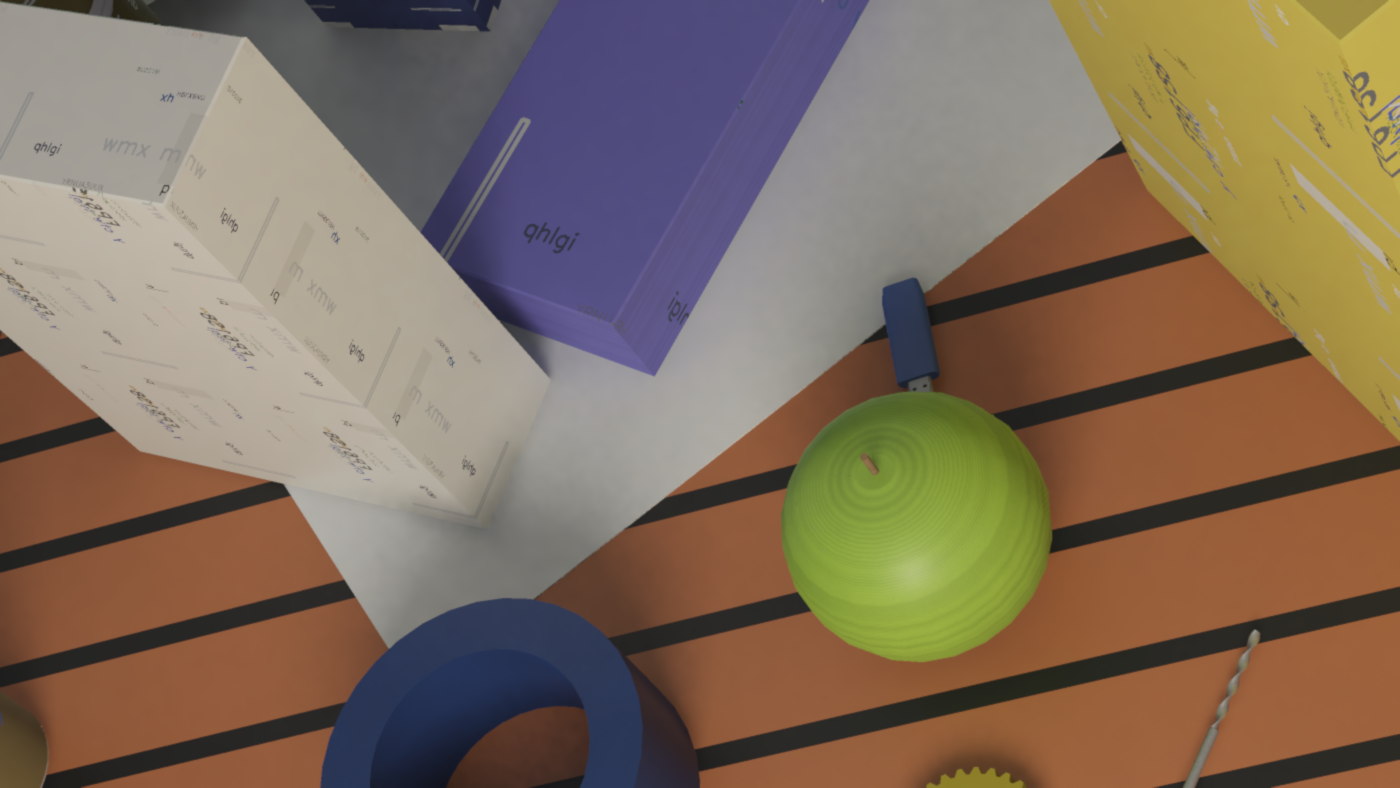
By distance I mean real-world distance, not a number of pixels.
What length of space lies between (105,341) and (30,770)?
0.520 feet

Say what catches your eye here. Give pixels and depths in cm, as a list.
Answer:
- plug [910,335]: 110.5 cm
- box [239,275]: 99.7 cm

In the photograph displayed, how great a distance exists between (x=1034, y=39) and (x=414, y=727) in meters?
0.320

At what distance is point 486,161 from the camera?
1167 mm

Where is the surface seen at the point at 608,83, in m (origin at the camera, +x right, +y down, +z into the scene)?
(-0.032, -0.109, 1.162)

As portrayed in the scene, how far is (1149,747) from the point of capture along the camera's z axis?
3.316 feet

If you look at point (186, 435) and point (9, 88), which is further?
point (186, 435)

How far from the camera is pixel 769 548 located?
1095 mm

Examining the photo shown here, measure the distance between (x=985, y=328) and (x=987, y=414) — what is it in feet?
0.281

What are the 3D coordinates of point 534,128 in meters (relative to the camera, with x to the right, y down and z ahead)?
(-0.058, -0.093, 1.166)

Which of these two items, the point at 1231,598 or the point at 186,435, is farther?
the point at 186,435

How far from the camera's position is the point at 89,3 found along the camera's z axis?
1.169 meters

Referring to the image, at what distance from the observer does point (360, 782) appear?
1.055m

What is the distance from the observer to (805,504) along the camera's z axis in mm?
1012

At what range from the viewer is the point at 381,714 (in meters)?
1.064

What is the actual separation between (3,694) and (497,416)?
200 mm

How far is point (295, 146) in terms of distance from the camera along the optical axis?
1.010m

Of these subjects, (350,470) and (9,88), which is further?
(350,470)
